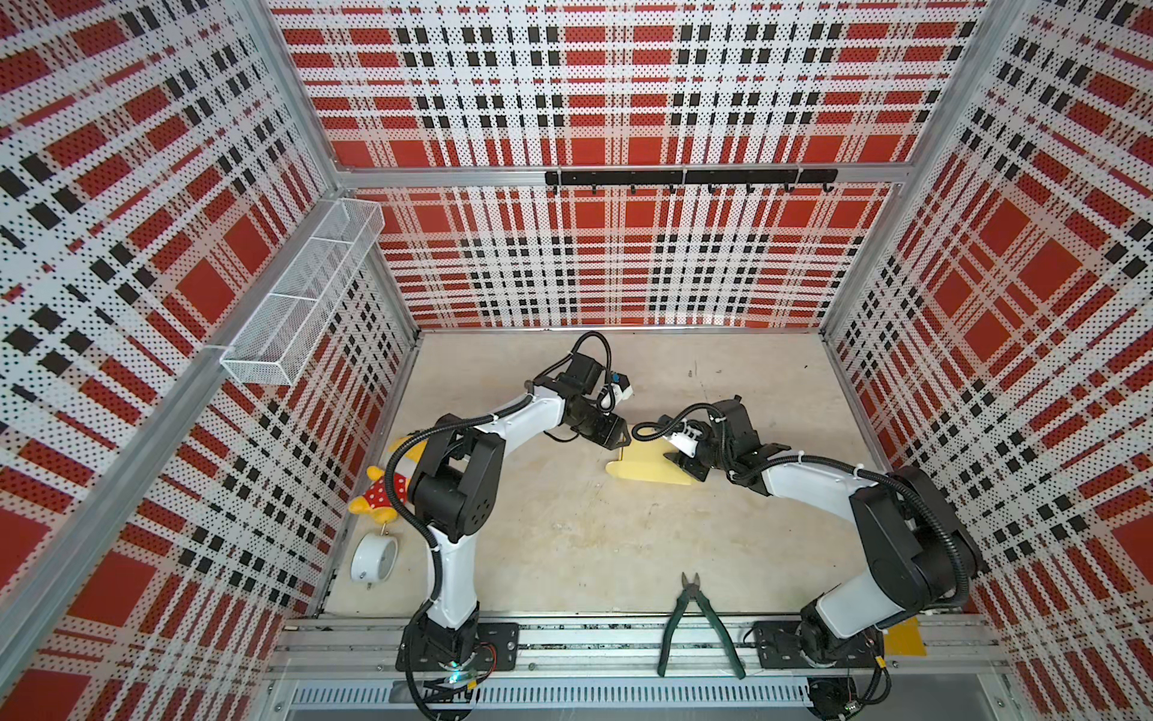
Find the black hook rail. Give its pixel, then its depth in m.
(555, 180), 0.895 m
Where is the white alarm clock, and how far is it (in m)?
(375, 557), 0.778 m
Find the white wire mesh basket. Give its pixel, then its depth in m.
(308, 289), 0.781 m
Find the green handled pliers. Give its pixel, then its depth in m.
(690, 590), 0.803 m
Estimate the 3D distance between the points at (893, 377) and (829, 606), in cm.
60.7
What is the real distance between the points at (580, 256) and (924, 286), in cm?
75.6
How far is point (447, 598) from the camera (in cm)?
60.3
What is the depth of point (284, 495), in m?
0.779
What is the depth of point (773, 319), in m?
1.259
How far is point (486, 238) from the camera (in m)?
1.054
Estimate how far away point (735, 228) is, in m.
1.043
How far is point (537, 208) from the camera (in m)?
0.995
